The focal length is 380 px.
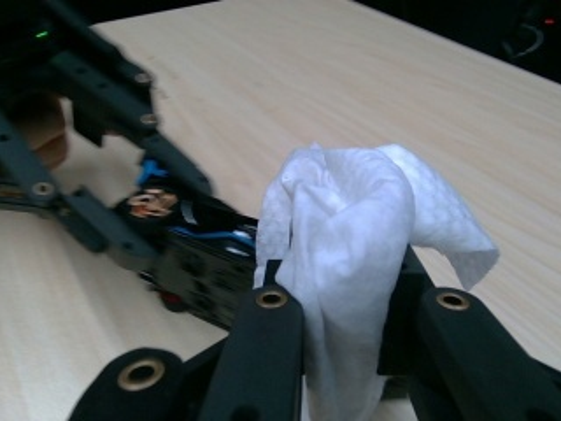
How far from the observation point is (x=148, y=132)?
0.172 meters

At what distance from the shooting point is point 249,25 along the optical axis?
0.465 metres

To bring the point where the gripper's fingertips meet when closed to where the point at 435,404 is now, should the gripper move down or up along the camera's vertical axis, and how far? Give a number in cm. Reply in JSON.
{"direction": "down", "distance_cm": 2.7}

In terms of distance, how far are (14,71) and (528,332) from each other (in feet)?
0.851

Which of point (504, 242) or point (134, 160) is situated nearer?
point (504, 242)

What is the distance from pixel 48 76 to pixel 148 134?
4.7 cm

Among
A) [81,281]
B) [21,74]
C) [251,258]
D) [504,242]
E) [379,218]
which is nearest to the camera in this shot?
[379,218]

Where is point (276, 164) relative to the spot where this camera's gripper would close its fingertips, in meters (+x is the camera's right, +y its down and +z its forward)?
(-0.018, -0.040, 0.162)

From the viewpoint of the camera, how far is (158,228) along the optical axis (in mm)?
150

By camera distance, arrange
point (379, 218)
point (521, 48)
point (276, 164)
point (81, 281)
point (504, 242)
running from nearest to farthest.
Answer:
point (379, 218)
point (81, 281)
point (504, 242)
point (276, 164)
point (521, 48)

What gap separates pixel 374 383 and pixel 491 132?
0.294 m

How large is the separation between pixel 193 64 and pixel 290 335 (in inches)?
14.70

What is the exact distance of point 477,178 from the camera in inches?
10.51

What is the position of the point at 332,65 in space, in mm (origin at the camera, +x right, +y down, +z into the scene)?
(54, -149, 390)

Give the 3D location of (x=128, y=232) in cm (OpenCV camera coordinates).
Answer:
(-5.8, 0.8, 15.0)

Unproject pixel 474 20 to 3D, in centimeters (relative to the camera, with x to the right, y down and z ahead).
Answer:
(73.8, -72.5, 140.2)

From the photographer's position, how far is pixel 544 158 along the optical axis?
0.284m

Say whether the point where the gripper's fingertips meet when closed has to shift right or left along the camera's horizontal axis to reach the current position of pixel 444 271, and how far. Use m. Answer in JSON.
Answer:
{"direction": "right", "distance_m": 0.077}

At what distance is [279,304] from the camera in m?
0.070

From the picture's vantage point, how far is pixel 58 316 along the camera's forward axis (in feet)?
0.619

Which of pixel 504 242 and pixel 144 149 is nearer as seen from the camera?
pixel 144 149

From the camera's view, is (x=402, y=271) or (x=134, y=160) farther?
(x=134, y=160)

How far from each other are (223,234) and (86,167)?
0.553 feet

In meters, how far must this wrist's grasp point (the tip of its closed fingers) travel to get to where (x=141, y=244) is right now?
0.079

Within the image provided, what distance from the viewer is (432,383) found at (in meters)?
0.066

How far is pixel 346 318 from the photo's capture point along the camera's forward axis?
7.3 centimetres
